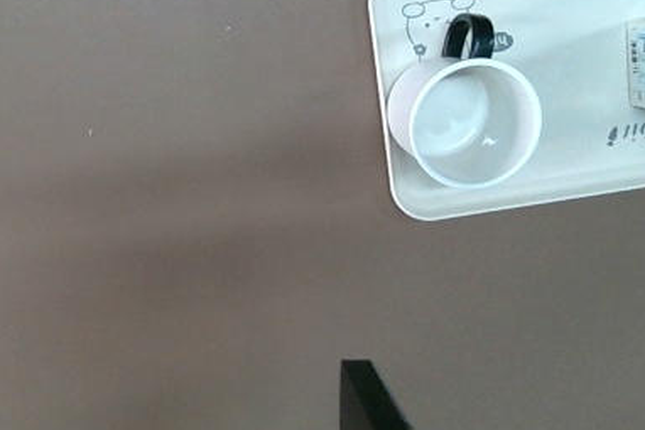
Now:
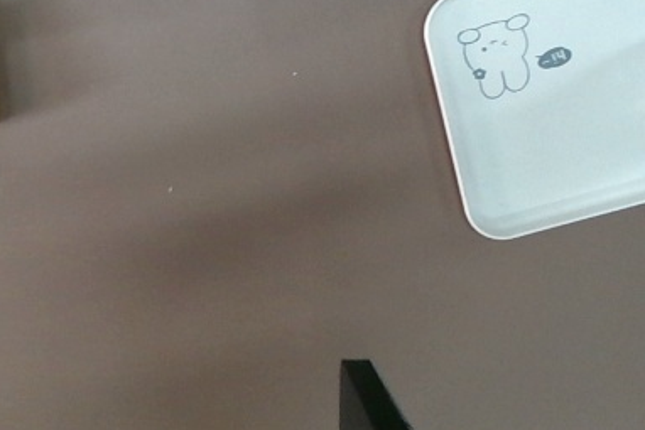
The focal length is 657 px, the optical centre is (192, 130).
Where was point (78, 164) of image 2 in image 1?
[0, 95]
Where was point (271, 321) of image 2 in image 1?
[181, 280]
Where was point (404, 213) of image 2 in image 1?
[328, 184]
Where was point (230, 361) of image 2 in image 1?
[136, 318]
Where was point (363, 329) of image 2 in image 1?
[275, 299]
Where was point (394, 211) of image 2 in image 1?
[318, 181]
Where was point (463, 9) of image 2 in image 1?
out of view
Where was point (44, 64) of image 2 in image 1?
out of view
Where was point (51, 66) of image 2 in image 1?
out of view
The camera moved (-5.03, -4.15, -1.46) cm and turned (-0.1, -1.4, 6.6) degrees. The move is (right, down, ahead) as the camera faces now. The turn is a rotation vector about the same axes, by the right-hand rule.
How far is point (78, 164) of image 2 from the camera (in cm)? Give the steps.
In image 1: (0, 95)
Lens distortion: small
With the camera's turn undone = (0, 95) rotated by (0.1, 1.4, -6.6) degrees = (14, 115)
Parallax in x = 14 − 78 = -64 px
Pixels from centre = 14 − 192 = -178 px
Depth = (focal length × move right − pixels from centre × move ahead) ÷ parallax = (657 × (-5.03) − (-178) × (-1.46)) ÷ (-64) = (-3304.71 − 259.88) ÷ (-64) = -3564.59 ÷ (-64) = 55.7 cm
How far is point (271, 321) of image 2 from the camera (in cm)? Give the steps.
In image 1: (181, 280)
Lens distortion: small
With the camera's turn undone = (181, 280) rotated by (0.1, 1.4, -6.6) degrees = (214, 278)
Parallax in x = 214 − 271 = -57 px
Pixels from centre = 214 − 192 = 22 px
Depth = (focal length × move right − pixels from centre × move ahead) ÷ parallax = (657 × (-5.03) − 22 × (-1.46)) ÷ (-57) = (-3304.71 − (-32.12)) ÷ (-57) = -3272.59 ÷ (-57) = 57.4 cm
